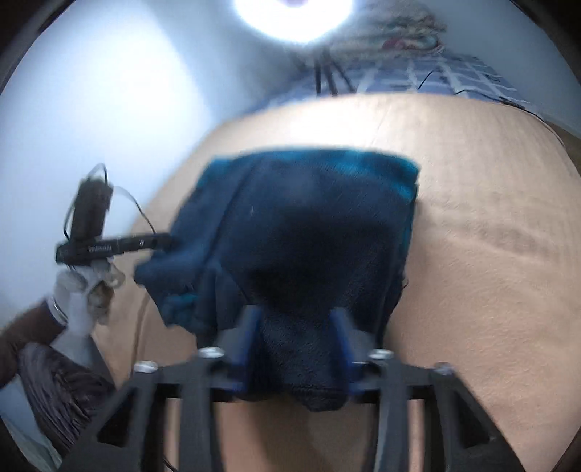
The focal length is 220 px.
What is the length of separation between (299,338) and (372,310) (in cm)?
4.6

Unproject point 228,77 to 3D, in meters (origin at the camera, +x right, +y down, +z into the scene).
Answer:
(-0.251, -0.699, 0.670)

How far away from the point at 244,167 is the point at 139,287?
1.001ft

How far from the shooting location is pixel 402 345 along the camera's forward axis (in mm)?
150

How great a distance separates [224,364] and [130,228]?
603 mm

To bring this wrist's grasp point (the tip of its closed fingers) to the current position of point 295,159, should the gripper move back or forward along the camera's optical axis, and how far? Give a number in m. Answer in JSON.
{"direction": "forward", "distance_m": 0.057}

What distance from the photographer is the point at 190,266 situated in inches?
7.14

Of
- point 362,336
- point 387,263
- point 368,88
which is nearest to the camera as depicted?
point 362,336

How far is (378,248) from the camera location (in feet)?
0.419

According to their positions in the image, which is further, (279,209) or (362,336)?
(279,209)

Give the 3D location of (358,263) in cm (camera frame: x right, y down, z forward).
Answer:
(4.0, 0.8, 12.9)

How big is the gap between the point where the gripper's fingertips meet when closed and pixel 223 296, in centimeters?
5.3

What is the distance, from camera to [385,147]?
0.285 metres

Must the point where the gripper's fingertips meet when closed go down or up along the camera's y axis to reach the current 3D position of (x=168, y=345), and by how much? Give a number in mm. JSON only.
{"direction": "down", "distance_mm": 89}

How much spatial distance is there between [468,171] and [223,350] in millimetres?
319

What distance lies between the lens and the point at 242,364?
7.1 cm

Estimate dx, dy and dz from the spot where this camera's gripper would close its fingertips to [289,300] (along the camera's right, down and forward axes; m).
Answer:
(-0.002, -0.006, 0.007)

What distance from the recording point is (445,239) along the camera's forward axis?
0.180 meters

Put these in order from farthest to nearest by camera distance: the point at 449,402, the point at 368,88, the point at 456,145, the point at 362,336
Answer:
the point at 368,88 → the point at 456,145 → the point at 362,336 → the point at 449,402

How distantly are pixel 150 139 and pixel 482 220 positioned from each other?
76.1 centimetres

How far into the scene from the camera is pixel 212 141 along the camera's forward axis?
586 mm

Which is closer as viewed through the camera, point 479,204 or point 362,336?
point 362,336

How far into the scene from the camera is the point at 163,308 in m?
0.186

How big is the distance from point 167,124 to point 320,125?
491 millimetres

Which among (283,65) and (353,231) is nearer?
(353,231)

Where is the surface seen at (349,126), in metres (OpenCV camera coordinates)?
(0.107, -0.229, 0.355)

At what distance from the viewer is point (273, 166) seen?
187mm
